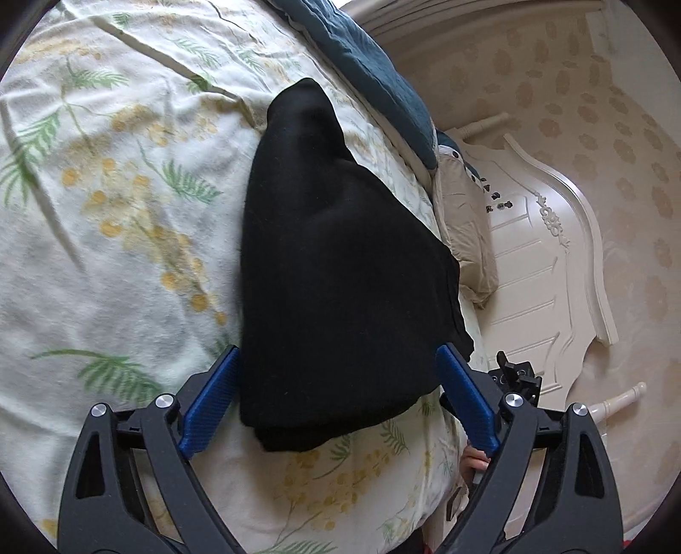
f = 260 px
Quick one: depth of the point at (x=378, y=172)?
43.5 cm
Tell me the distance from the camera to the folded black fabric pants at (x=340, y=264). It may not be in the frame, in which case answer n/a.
14.5 cm
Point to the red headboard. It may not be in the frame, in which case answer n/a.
n/a
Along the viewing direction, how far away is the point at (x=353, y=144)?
38.0 cm
